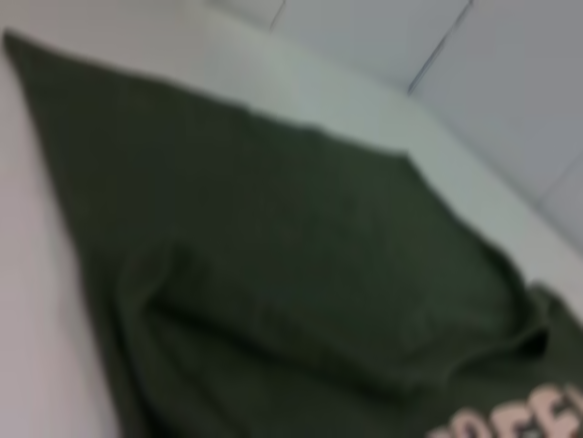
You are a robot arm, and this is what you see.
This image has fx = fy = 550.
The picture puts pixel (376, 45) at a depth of 1075 mm.
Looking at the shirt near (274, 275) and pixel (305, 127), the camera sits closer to the shirt near (274, 275).
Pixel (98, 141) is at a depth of 400 mm.
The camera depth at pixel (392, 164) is 726 mm.
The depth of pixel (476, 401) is 391 mm.
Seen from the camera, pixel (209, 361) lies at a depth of 286 mm.
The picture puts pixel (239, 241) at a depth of 394 mm.
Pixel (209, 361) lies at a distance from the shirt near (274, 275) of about 109 mm.
